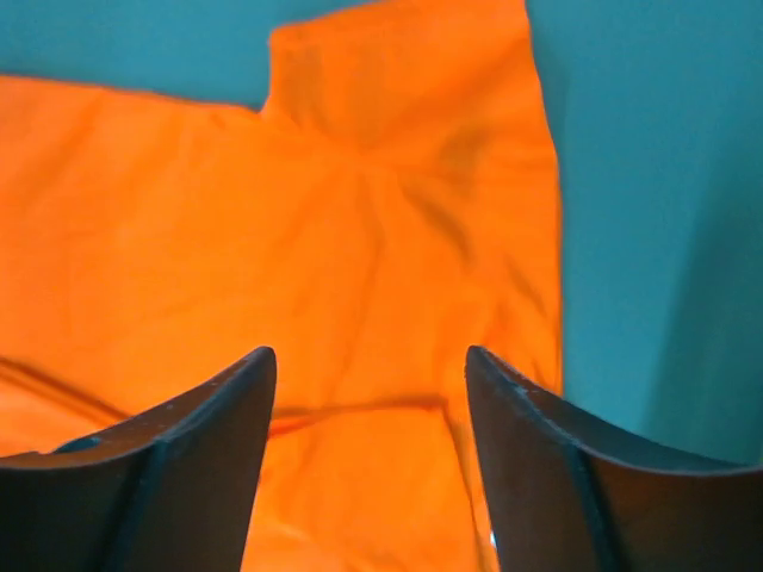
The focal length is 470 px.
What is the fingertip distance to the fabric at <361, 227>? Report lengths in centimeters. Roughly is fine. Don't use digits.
Fifteen centimetres
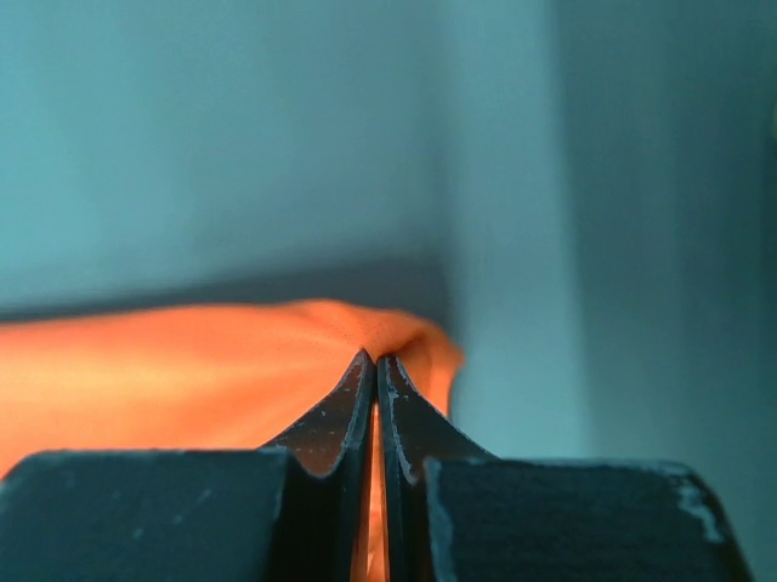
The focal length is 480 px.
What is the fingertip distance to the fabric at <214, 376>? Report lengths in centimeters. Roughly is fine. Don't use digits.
Seven centimetres
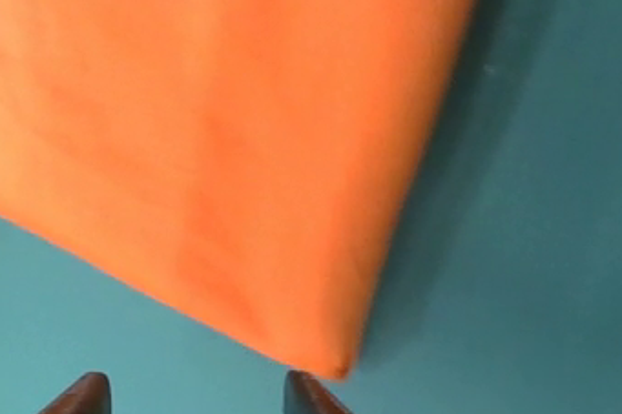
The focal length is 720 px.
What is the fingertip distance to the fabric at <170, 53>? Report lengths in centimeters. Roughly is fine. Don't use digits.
Eight centimetres
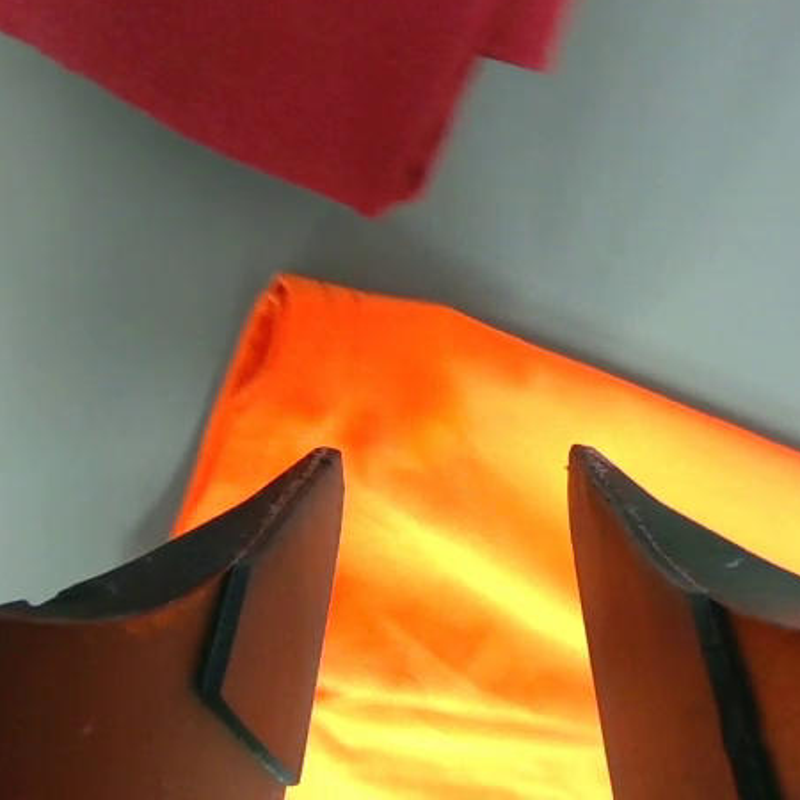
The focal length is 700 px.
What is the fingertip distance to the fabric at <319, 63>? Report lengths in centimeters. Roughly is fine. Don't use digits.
Eight centimetres
